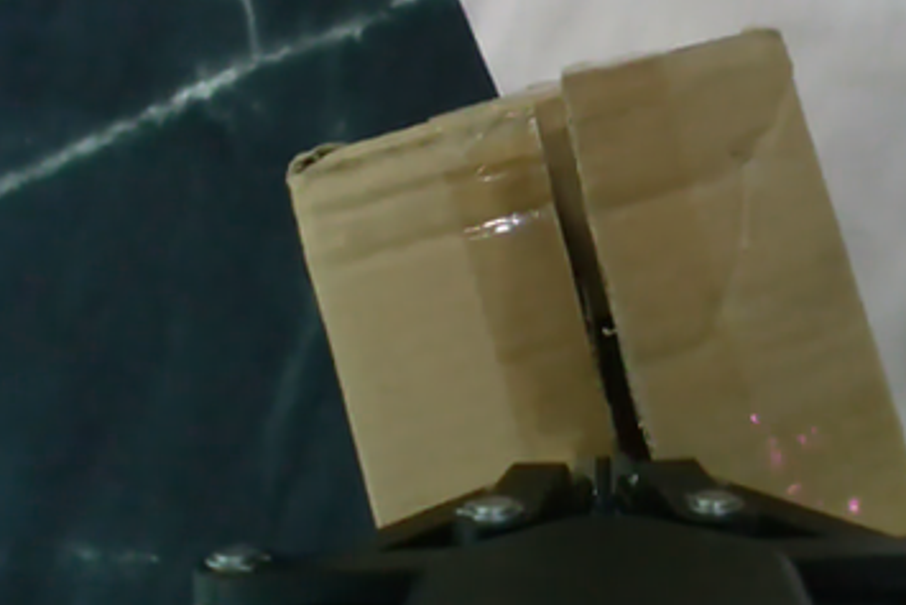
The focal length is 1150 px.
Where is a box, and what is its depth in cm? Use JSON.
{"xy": [598, 208], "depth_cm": 21.4}
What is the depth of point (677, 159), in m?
0.224
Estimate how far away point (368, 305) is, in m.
0.243
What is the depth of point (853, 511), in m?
0.231
